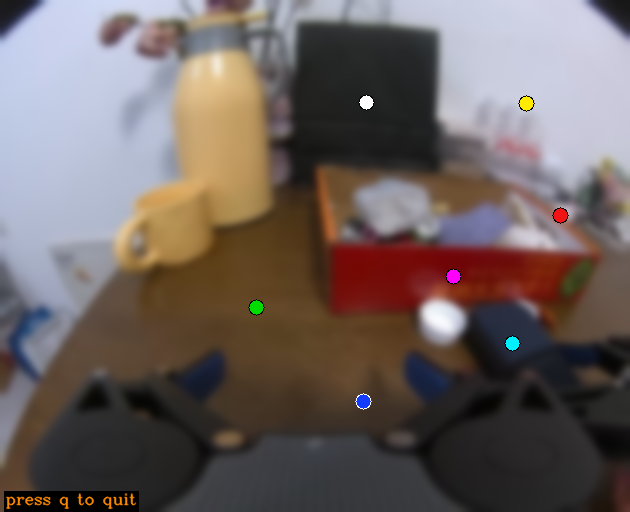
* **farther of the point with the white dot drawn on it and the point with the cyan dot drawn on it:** the point with the white dot drawn on it
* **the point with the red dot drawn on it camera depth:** 18.4 in
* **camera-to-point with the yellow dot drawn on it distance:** 18.0 in
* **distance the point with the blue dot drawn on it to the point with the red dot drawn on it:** 24.9 in
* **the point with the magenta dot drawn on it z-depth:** 8.8 in
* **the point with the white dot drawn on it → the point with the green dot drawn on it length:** 15.8 in
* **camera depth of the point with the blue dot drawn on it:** 7.2 in
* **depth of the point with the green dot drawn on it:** 10.3 in
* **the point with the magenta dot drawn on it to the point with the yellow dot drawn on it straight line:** 24.5 in
